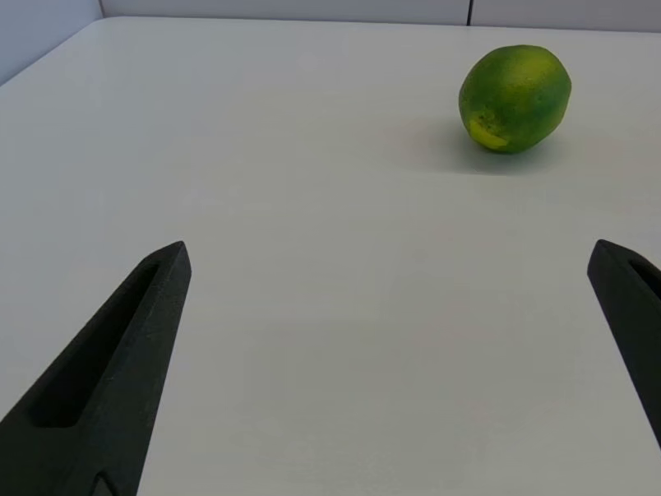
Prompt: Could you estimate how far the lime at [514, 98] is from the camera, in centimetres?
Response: Its depth is about 31.2 cm.

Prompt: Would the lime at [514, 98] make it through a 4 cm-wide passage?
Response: no

